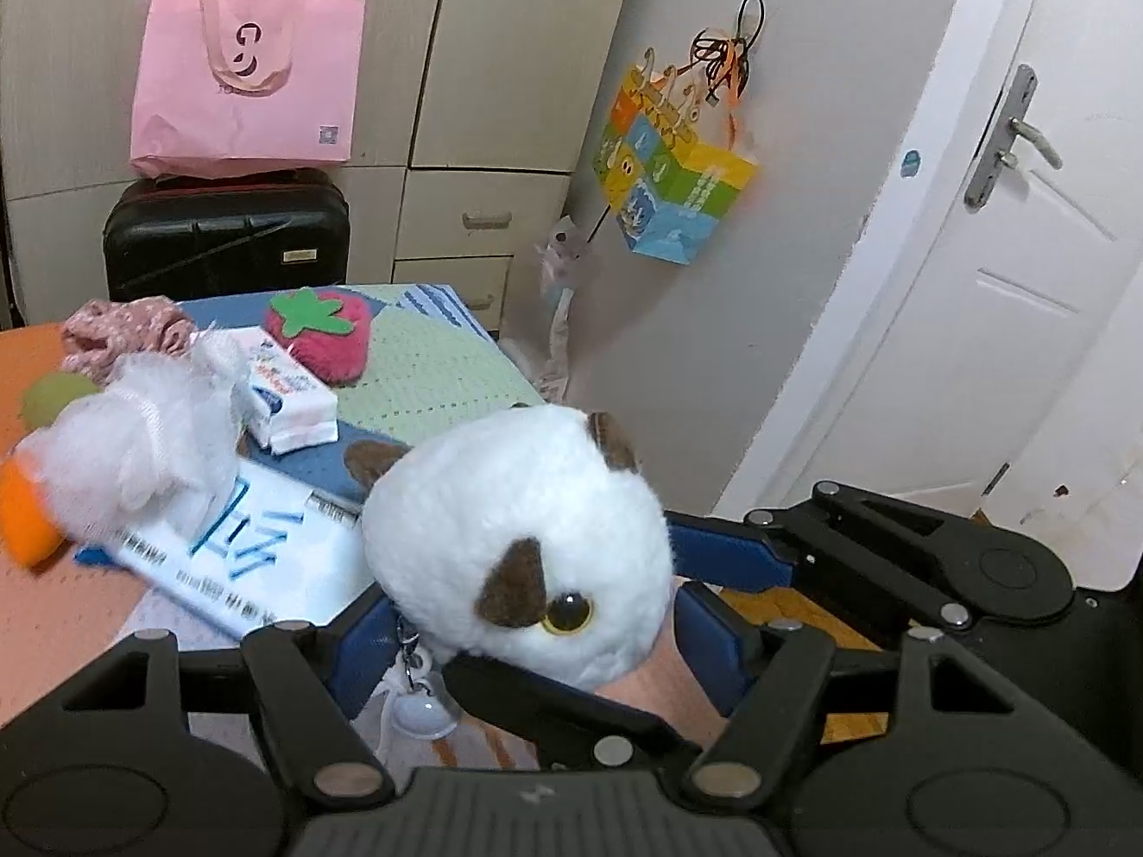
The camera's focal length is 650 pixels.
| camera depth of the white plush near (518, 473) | 14.1 centimeters |
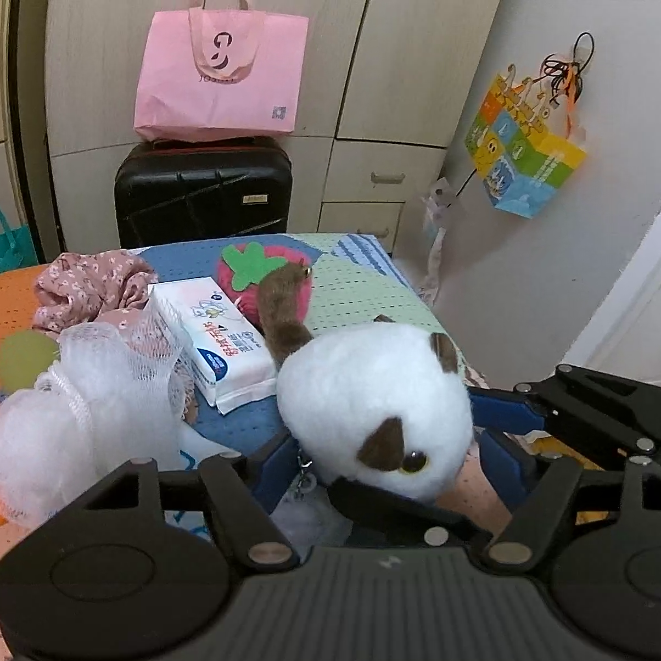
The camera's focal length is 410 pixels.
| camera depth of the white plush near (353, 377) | 13.9 centimeters |
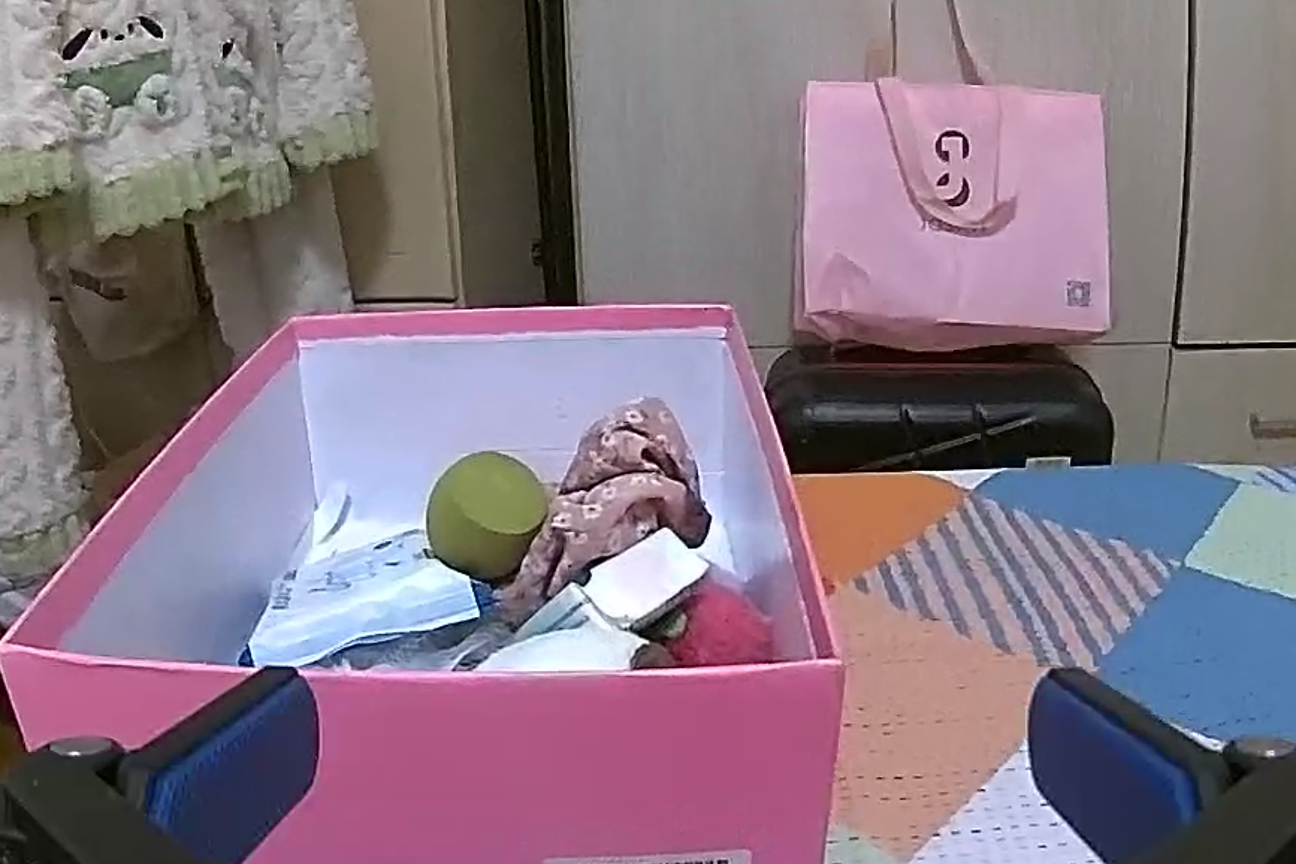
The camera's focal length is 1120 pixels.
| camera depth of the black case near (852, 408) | 107.2 centimeters |
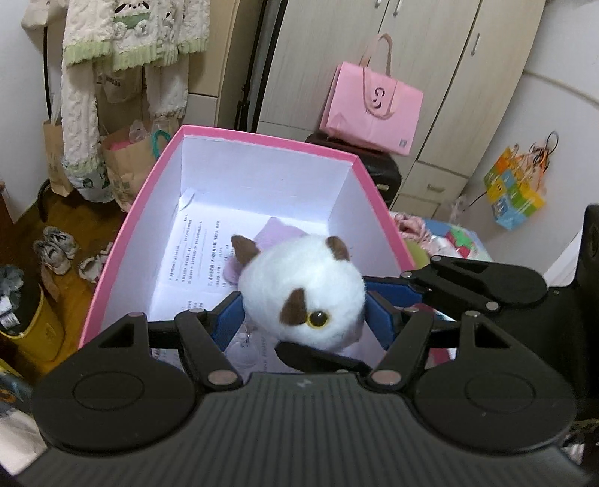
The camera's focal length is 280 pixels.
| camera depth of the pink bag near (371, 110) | 86.4 centimeters |
